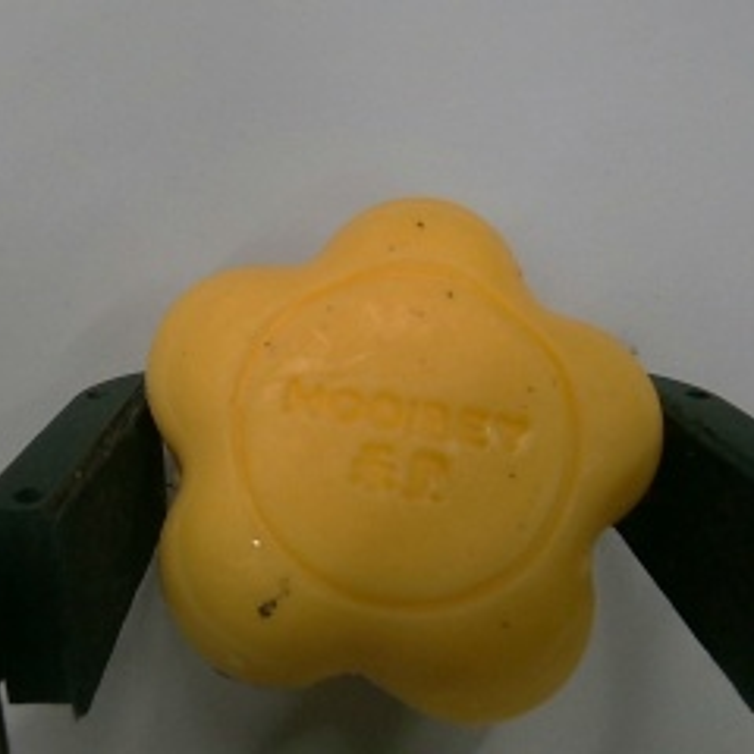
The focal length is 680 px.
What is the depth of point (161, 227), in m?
0.120
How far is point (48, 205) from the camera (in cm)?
12.1
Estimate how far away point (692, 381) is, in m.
0.113
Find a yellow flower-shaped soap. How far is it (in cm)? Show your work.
Position in the image: (409, 422)
Opposite edges: (352, 672), (443, 203)
Size in pixels = sqrt((443 - 352)^2 + (672 - 203)^2) = 478 px
Real size ≈ 4.8 cm
Distance from the camera = focal length * real size / size in pixels = 680 * 4.8 / 478 = 6.8 cm
